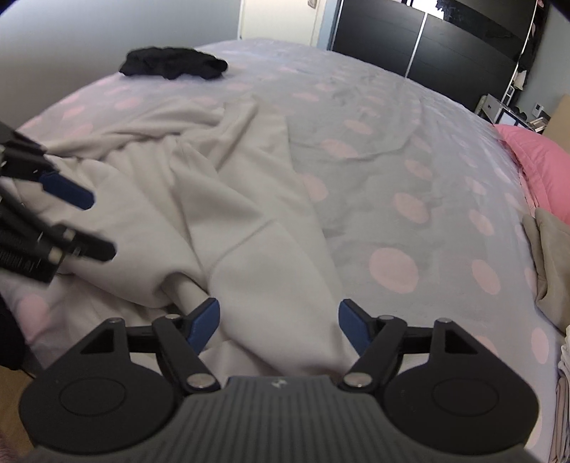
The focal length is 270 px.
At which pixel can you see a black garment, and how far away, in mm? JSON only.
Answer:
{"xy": [175, 66], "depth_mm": 587}

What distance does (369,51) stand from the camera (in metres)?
1.773

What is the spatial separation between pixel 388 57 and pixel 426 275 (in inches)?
89.35

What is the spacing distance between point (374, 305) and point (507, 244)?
0.381m

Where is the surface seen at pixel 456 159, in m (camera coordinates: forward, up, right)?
(0.566, 0.213, 0.464)

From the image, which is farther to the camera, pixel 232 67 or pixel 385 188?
pixel 232 67

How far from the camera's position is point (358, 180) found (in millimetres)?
410

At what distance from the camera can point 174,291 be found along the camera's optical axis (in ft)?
0.673

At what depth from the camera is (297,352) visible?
0.470 feet

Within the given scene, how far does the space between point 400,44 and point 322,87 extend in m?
1.721

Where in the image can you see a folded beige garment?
(552, 256)

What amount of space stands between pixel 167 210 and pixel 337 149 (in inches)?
12.50

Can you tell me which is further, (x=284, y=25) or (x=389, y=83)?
(x=284, y=25)

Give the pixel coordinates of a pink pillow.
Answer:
(534, 160)

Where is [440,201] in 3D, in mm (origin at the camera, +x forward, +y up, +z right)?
(422, 71, 294)

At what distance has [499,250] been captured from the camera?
0.370 m

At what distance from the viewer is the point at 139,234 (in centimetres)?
21.7

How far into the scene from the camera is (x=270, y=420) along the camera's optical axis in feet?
0.144

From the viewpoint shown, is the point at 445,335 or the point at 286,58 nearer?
the point at 445,335

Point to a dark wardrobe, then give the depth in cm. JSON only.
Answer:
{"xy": [427, 46], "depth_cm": 149.2}

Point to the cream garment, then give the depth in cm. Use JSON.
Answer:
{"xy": [249, 221], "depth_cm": 23.0}

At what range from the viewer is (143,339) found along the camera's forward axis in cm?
7.8
